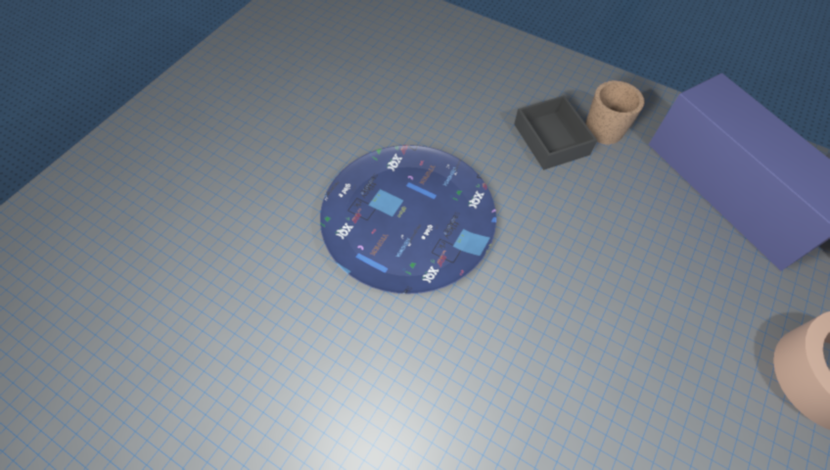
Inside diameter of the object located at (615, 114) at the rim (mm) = 48
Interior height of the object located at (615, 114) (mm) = 50
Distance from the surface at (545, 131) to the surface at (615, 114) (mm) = 89
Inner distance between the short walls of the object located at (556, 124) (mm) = 75
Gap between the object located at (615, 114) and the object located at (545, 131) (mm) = 12
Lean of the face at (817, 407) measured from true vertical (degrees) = 0
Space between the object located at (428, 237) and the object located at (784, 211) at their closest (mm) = 228
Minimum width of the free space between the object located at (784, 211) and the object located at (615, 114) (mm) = 29
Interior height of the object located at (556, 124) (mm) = 26
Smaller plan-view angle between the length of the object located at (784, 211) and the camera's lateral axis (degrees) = 60
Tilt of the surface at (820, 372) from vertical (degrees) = 89
